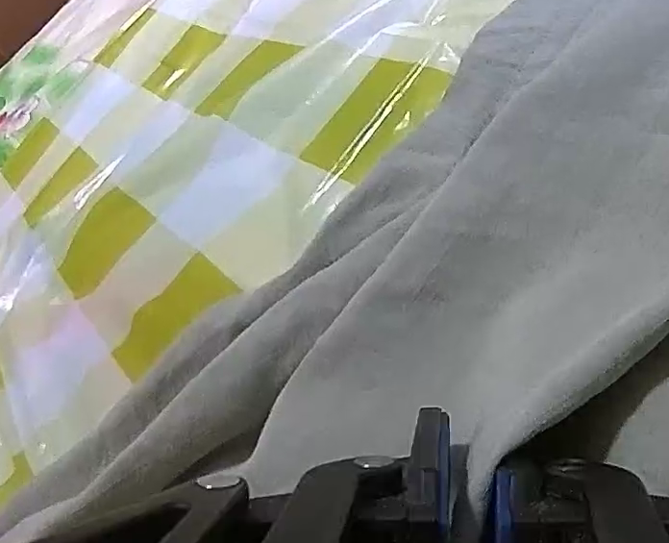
What's the z-distance of pixel <437, 527> from the camera? No need to be exact. Spell it out.
Ten centimetres.

What distance is pixel <233, 505> from the camera at? No need to be exact. Spell it out.
Nine centimetres.

farther from camera: pixel <180, 380> or pixel <195, 191>?
Pixel <195, 191>.

Estimate the true distance between pixel <0, 443> and pixel <195, 191>. No need to be exact. Spell it out.
Fourteen centimetres.

What's the range from the camera to pixel <0, 443>? No need to be exact. Spell it out.
Twenty-nine centimetres.

please estimate depth for pixel <110, 475>
No need to be exact. Spell it out.
Twenty centimetres.

